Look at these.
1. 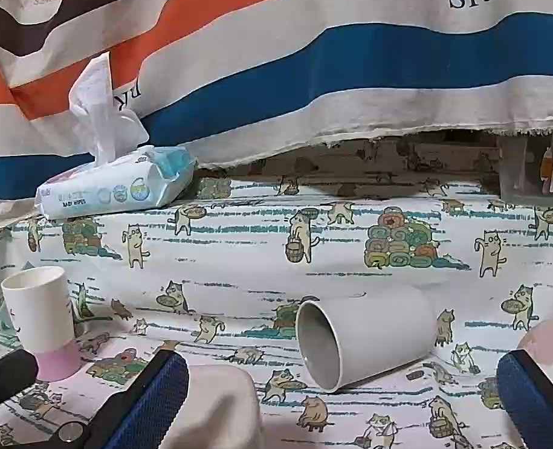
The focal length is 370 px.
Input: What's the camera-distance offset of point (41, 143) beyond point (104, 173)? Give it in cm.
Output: Roughly 7.1 cm.
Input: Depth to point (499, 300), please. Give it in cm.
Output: About 34.9 cm.
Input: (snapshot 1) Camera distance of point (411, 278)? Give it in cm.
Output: I'd estimate 35.3 cm.
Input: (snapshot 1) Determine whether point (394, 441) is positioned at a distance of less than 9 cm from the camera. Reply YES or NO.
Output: NO
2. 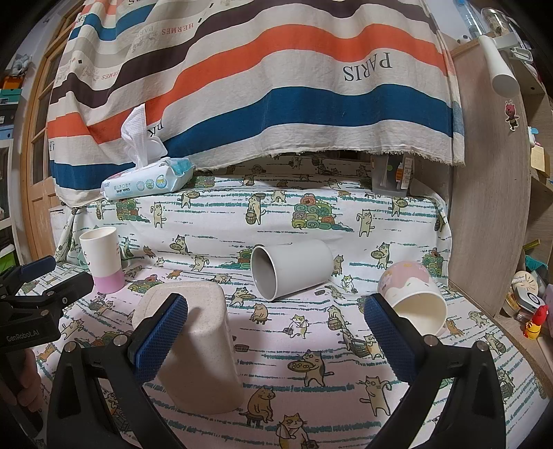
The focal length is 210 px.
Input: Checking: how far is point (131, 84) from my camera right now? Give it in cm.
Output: About 31.3 cm from the camera.
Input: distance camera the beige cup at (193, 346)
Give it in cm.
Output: Roughly 10.6 cm.
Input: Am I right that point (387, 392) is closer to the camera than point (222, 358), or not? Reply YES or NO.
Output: NO
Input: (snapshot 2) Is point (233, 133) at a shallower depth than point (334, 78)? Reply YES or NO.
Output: NO
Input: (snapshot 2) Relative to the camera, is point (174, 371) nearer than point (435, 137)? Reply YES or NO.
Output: YES
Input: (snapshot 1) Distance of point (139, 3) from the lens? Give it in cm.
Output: About 44.4 cm.
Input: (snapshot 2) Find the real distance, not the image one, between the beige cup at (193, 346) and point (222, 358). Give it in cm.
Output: approx 2.4 cm
